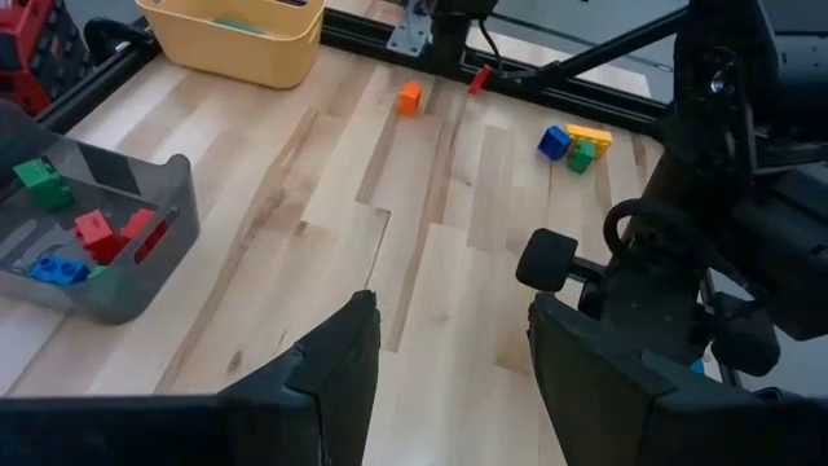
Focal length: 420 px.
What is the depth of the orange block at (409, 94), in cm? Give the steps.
Physical size ≈ 4.3 cm
Edges: (406, 114), (412, 82)
Apparent size = √((412 − 406)² + (114 − 82)²) = 33 px
Depth = focal length × physical size / apparent size = 420 × 4.3 / 33 = 54.7 cm
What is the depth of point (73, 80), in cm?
148.7
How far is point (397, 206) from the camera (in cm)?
47.0
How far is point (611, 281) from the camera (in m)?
0.299
